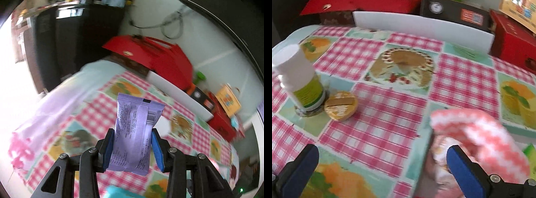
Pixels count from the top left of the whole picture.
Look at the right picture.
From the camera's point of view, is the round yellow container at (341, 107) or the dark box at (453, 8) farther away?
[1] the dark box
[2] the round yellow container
1
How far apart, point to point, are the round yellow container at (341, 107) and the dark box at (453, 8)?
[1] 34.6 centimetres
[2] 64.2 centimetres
1
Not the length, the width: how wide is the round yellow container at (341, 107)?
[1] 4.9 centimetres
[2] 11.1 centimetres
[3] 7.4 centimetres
1
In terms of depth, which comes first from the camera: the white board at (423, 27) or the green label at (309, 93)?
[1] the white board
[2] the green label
2
